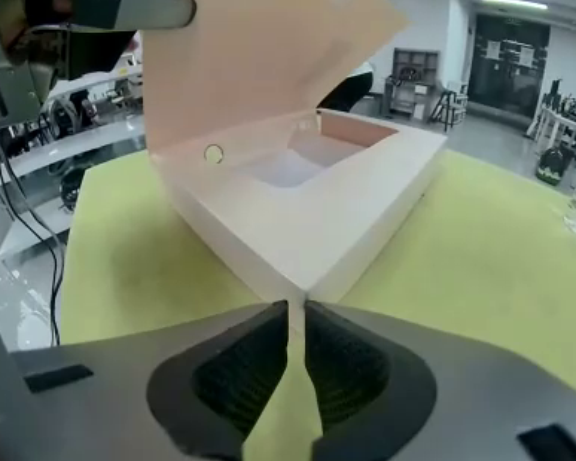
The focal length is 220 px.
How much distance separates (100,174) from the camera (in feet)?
1.192

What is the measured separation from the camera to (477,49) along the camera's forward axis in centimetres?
331.2

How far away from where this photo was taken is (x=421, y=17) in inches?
95.58

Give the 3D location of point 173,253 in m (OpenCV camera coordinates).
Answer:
(-0.119, 0.026, 0.223)

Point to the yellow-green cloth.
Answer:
(286, 414)

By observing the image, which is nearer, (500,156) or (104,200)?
(104,200)

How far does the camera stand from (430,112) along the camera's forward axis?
316.2 centimetres

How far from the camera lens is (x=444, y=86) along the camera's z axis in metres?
2.956

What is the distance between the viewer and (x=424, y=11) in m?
2.328

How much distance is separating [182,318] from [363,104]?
4281 millimetres

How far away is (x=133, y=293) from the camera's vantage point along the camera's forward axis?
0.615ft

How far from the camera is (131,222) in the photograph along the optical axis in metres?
0.260

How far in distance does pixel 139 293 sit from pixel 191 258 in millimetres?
60

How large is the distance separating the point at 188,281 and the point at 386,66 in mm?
4964

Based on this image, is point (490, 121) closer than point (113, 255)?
No

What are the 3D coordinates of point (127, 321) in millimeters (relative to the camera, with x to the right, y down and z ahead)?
(-135, 82, 167)

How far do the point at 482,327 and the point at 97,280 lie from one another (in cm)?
35.3

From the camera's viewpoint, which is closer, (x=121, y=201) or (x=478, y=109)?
(x=121, y=201)
